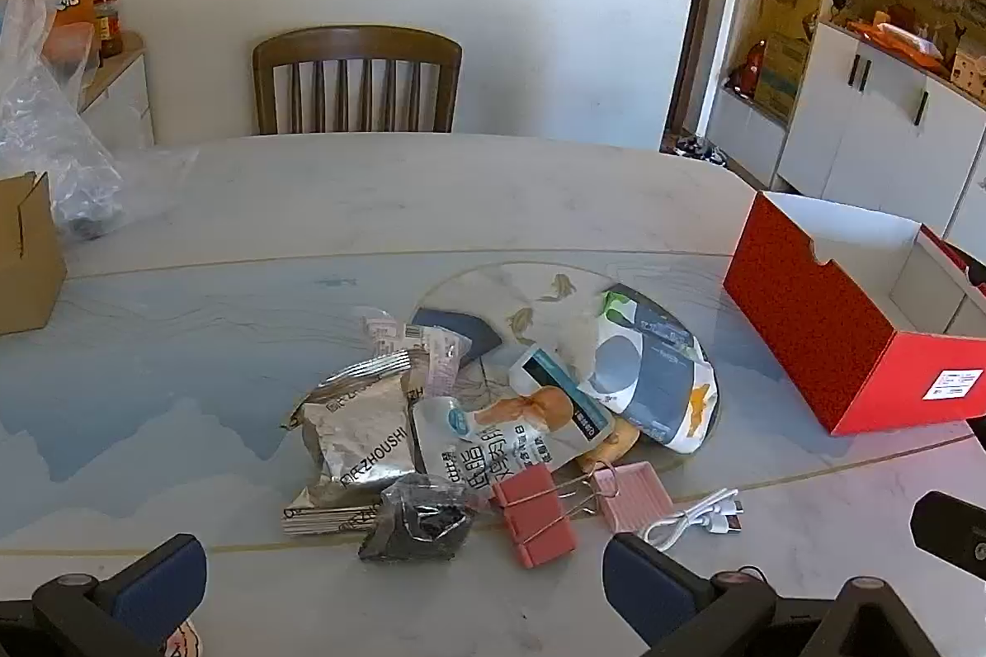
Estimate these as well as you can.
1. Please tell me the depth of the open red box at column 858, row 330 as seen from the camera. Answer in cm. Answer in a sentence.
The depth of the open red box at column 858, row 330 is 36.8 cm.
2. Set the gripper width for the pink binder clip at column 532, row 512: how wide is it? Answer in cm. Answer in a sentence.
Edge to edge, the pink binder clip at column 532, row 512 spans 3.3 cm.
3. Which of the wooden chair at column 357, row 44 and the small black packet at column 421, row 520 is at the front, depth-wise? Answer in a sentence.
For the wooden chair at column 357, row 44 versus the small black packet at column 421, row 520, closer to the camera is the small black packet.
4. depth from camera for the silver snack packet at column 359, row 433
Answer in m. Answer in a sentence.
The silver snack packet at column 359, row 433 appears at a camera distance of 0.326 m.
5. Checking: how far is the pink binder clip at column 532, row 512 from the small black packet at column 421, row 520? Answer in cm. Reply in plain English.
Straight-line distance, the pink binder clip at column 532, row 512 to the small black packet at column 421, row 520: 6.6 cm.
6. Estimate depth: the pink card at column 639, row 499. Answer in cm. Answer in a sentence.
The z-distance from the camera to the pink card at column 639, row 499 is 35.7 cm.
